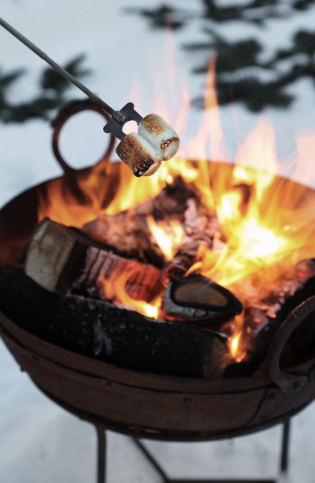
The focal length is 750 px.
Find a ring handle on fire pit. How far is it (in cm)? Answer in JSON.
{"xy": [64, 117], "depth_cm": 136.1}
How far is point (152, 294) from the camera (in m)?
1.298
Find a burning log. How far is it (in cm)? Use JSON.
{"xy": [84, 264], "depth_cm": 121.7}
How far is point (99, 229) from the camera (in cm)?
135.9
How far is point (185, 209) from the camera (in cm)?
141.4
